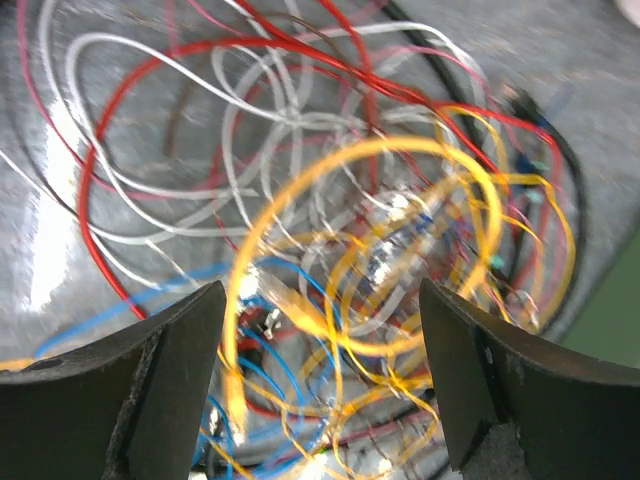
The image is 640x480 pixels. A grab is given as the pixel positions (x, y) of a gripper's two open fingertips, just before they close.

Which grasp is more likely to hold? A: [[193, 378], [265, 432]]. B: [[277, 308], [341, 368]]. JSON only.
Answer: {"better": "A", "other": "misses"}

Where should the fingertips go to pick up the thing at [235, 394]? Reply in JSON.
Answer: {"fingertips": [[200, 385], [258, 374]]}

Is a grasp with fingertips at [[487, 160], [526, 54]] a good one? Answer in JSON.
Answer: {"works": true}

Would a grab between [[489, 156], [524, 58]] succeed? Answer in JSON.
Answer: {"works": true}

